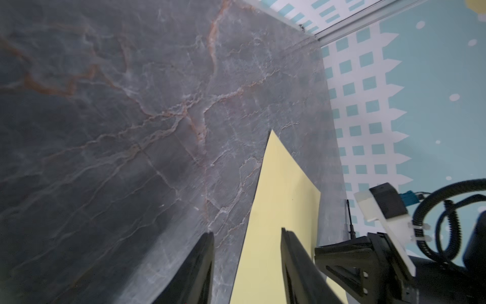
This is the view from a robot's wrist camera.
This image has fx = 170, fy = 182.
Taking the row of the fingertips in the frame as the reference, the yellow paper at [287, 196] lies above it.
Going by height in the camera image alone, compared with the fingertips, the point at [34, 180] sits higher.
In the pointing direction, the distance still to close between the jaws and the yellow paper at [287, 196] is 108 millimetres.
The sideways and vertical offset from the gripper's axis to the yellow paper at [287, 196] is 55 millimetres to the right and 66 millimetres down.
